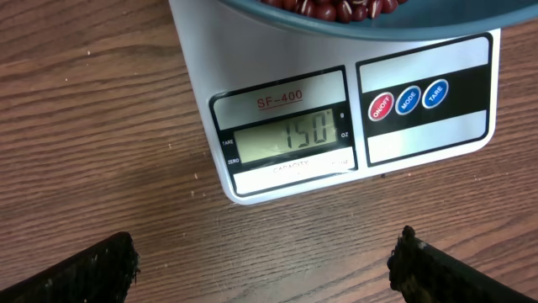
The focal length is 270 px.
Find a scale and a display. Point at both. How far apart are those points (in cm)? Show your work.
Scale: pixel (331, 110), depth ~ 13.9 cm
Display: pixel (305, 131), depth ~ 14.1 cm
Offset across the image ~ 1.7 cm
Depth offset = 14.1 - 13.9 = 0.2 cm
Total distance = sqrt(offset across the image**2 + depth offset**2) = sqrt(1.7**2 + 0.2**2) = 1.7 cm
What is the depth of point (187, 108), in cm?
15.4
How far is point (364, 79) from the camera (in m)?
0.14
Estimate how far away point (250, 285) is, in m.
0.18
